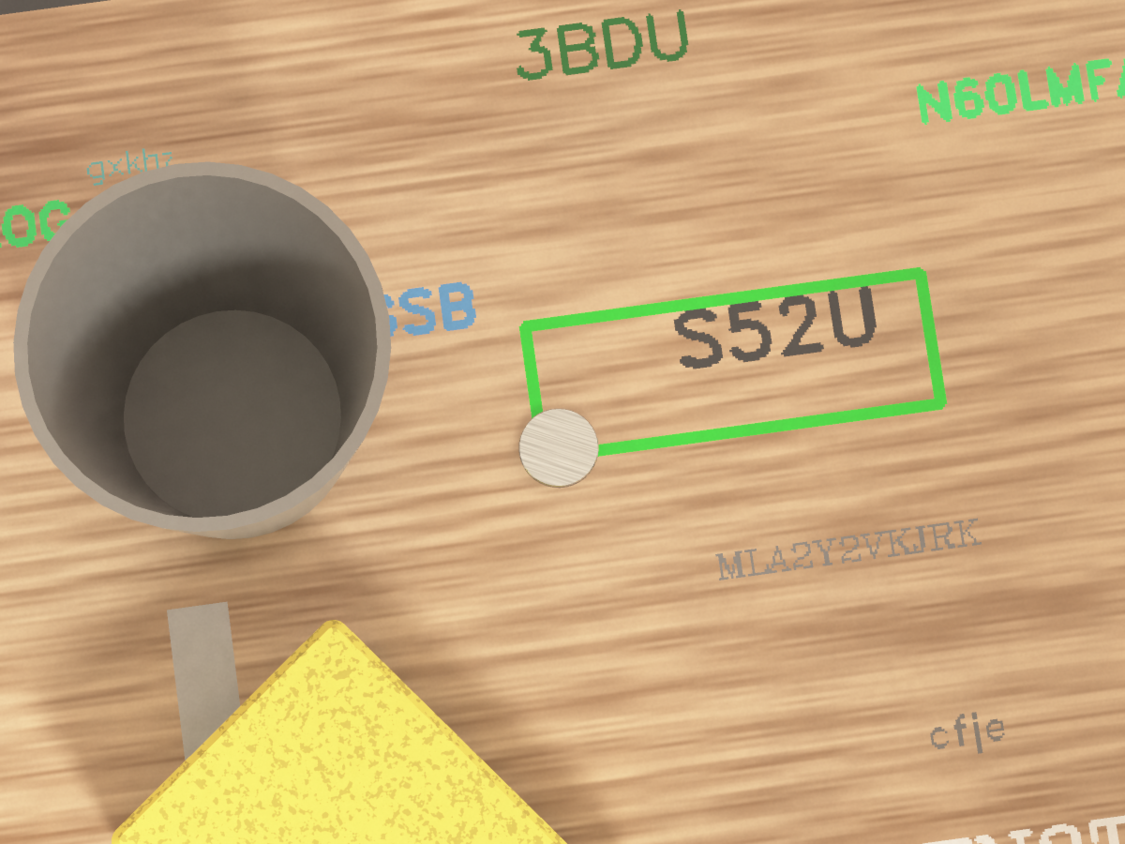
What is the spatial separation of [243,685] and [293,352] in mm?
79

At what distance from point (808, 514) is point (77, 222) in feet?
0.619

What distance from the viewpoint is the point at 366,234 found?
986 millimetres

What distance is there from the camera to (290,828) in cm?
92.1

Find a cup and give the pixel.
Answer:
(202, 349)

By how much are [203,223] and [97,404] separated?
53 mm

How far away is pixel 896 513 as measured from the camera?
97.3cm

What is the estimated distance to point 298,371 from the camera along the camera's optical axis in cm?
97.5

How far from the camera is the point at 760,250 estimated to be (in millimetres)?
985

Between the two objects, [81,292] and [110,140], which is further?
[110,140]

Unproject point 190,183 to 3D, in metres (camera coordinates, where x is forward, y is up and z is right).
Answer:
(0.906, 0.052, -0.081)

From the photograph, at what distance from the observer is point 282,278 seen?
95.1cm

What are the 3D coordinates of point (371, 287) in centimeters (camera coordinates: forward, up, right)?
(89.7, 2.9, -4.1)

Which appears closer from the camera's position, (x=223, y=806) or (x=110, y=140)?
(x=223, y=806)

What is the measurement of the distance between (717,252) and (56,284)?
16.6cm

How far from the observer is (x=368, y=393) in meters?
0.894

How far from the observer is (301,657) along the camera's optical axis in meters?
0.928
